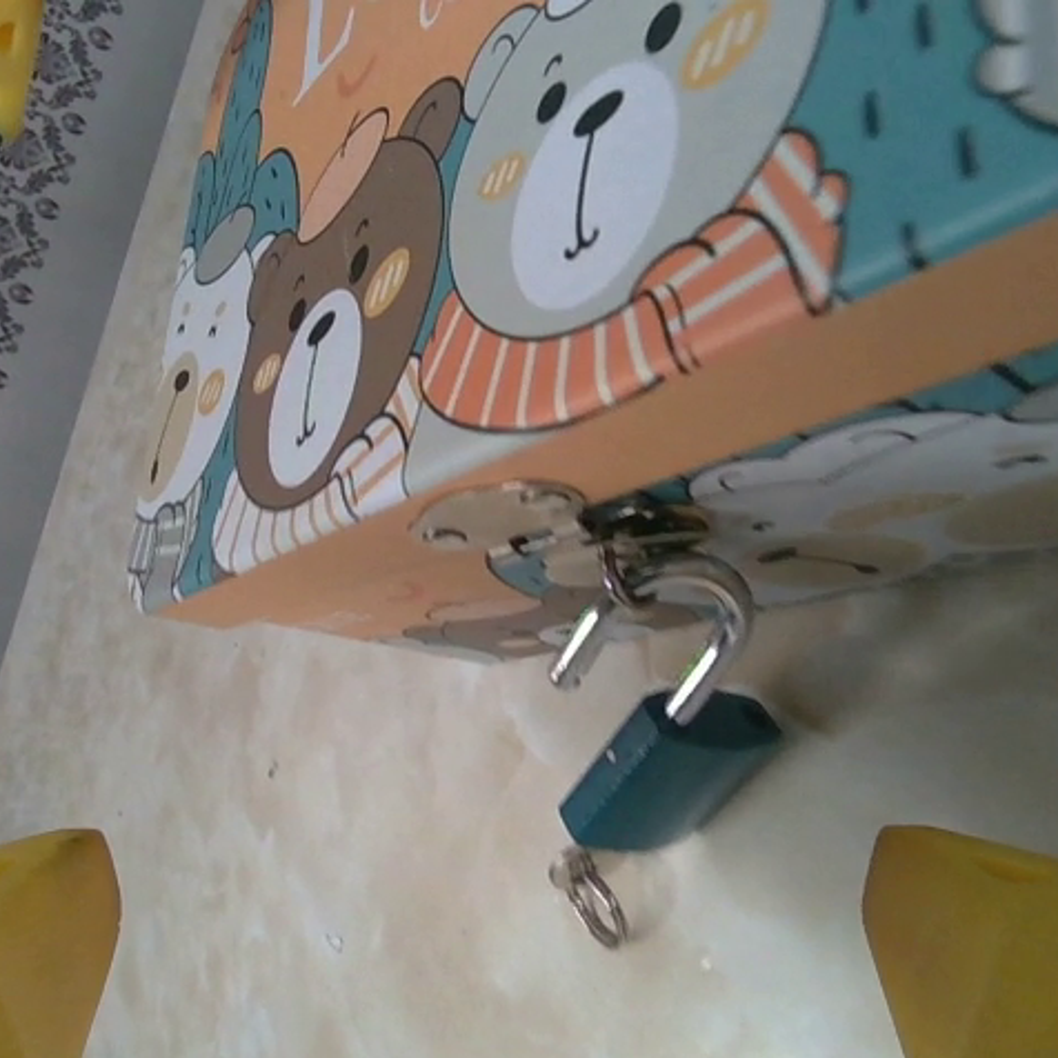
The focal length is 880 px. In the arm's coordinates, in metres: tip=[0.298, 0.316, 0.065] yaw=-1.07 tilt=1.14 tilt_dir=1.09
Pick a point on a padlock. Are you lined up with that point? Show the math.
Padlock: pixel (670, 770)
Where the gripper would land, going straight down: (782, 882)
Error right in the image ~ 0.000 m
Error up in the image ~ 0.014 m
Image right, in the arm's axes = (cos(yaw), sin(yaw)) = (cos(-1.07), sin(-1.07)) = (0.480, -0.877)
Image up, in the arm's axes = (-sin(yaw), cos(yaw)) = (0.877, 0.480)
Move = error right * image right + error up * image up = 0.000 * (0.480, -0.877) + 0.014 * (0.877, 0.480) = (0.012, 0.007) m
New position = tip + move = (0.298, 0.316) + (0.012, 0.007) = (0.310, 0.323) m
Length of the move = sqrt(0.012**2 + 0.007**2) = 0.014 m
Lined up (within 0.02 m)? 0.014 < 0.02, so yes
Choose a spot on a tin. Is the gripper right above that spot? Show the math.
Tin: pixel (710, 225)
Where the gripper would land, going straight down: (782, 882)
Error right in the image ~ 0.048 m, after correcting for the viewing angle (in raw pixels, the point is left of the landing spot)
Error up in the image ~ 0.042 m
Image right, in the arm's axes = (cos(yaw), sin(yaw)) = (cos(-1.07), sin(-1.07)) = (0.480, -0.877)
Image up, in the arm's axes = (-sin(yaw), cos(yaw)) = (0.877, 0.480)
Move = error right * image right + error up * image up = 0.048 * (0.480, -0.877) + 0.042 * (0.877, 0.480) = (0.060, -0.022) m
New position = tip + move = (0.298, 0.316) + (0.060, -0.022) = (0.358, 0.294) m
Length of the move = sqrt(0.060**2 + (-0.022)**2) = 0.064 m
Lined up (within 0.02 m)? 0.064 >= 0.02, so no
